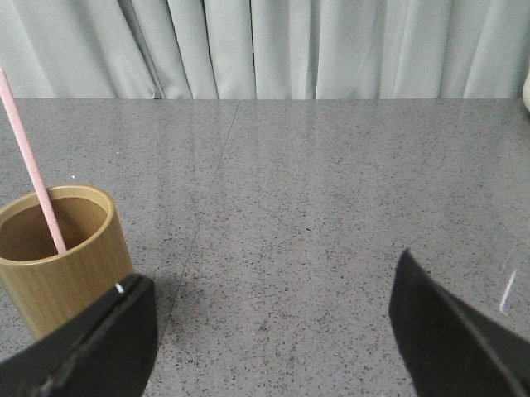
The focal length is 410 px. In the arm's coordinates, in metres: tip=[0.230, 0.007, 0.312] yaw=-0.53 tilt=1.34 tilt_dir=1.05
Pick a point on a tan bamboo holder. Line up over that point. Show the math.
Tan bamboo holder: pixel (50, 287)
Going straight down, the gripper lands: below the image
Offset right in the image ≈ -0.139 m
Offset up in the image ≈ 0.096 m
Image right, in the arm's axes = (cos(yaw), sin(yaw)) = (cos(-0.53), sin(-0.53)) = (0.863, -0.506)
Image up, in the arm's axes = (-sin(yaw), cos(yaw)) = (0.506, 0.863)
Move = offset right · image right + offset up · image up = -0.139 · (0.863, -0.506) + 0.096 · (0.506, 0.863) = (-0.071, 0.153) m
Target = tip + move = (0.230, 0.007) + (-0.071, 0.153) = (0.159, 0.160) m
Length of the move = √((-0.071)² + 0.153²) = 0.169 m
Lined up before the move (within 0.02 m)? 0.169 ≥ 0.02, so no
